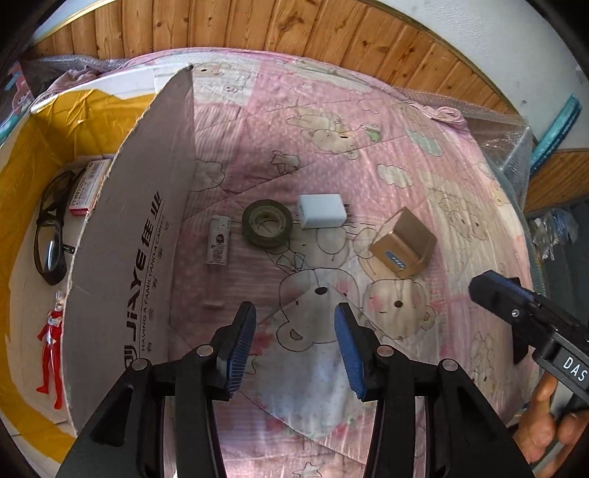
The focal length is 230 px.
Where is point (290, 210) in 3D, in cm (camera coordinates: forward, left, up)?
(22.9, 0.4, 4.0)

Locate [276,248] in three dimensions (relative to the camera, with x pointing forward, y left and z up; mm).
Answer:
(207, 16, 1)

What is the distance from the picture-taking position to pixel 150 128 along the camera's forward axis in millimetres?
89

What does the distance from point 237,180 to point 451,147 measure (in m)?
0.528

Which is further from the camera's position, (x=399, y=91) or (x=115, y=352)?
(x=399, y=91)

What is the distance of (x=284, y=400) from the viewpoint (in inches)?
6.10

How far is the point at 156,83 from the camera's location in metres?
0.124

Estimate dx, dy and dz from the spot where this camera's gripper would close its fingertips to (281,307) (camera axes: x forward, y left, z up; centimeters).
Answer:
(5.6, 1.0, -1.5)

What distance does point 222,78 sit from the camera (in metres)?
0.310

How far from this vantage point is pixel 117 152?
6.8 cm

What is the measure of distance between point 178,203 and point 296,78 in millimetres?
369

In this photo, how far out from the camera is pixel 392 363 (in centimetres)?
7.0

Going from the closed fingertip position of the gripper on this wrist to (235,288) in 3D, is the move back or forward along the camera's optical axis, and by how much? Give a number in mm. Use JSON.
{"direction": "forward", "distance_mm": 53}

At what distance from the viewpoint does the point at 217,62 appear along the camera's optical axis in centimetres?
33.3

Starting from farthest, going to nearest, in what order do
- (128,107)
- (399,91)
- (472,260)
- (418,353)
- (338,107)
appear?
(399,91)
(338,107)
(472,260)
(418,353)
(128,107)

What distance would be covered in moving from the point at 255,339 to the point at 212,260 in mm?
74

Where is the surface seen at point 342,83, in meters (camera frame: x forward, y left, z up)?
(0.398, -0.109, 0.372)

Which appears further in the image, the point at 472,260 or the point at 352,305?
the point at 472,260

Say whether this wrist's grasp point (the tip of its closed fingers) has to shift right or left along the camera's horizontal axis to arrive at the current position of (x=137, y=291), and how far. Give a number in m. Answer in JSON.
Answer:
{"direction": "left", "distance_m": 0.084}

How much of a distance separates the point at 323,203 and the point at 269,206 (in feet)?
0.174

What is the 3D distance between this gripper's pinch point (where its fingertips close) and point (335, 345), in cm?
8.1

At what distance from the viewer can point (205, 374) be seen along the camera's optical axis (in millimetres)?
67

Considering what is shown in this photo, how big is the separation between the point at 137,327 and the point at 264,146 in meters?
0.236

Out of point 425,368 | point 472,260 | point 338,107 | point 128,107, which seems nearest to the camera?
point 425,368

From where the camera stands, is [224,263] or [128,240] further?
[224,263]

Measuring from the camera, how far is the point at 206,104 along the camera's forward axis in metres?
0.268

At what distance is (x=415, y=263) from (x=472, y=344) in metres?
0.177
